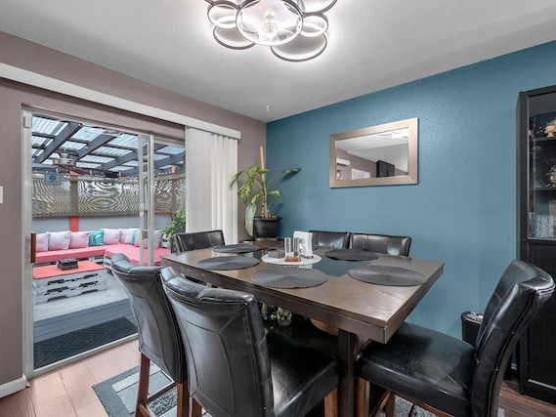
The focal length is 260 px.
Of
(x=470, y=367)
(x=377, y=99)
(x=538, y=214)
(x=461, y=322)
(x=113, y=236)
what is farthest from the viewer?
(x=113, y=236)

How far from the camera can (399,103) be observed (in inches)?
101

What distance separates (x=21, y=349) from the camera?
6.21ft

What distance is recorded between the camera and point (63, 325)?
2.78 metres

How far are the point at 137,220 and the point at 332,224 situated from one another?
221 cm

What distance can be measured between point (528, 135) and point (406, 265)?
4.06ft

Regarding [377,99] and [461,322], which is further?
[377,99]

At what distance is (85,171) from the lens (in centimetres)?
437

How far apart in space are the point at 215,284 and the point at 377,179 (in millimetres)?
2006

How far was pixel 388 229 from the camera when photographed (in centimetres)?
266

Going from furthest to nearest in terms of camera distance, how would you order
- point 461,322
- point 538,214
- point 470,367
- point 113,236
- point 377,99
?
point 113,236 → point 377,99 → point 461,322 → point 538,214 → point 470,367

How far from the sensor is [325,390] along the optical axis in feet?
3.38

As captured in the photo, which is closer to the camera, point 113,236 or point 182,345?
point 182,345

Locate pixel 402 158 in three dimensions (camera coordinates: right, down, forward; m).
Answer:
(1.22, -0.49, 2.55)

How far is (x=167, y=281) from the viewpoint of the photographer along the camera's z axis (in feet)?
2.98

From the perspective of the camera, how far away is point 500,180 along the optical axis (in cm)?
205

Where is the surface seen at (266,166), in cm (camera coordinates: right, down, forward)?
(-17, -62, 385)

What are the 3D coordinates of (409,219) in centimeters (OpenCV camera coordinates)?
(129, 11, 252)

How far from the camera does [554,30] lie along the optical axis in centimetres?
174

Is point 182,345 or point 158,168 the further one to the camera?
point 158,168

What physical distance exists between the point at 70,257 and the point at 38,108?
296 centimetres

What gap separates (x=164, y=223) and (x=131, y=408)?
6.06 feet

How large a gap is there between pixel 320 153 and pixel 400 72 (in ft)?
3.86
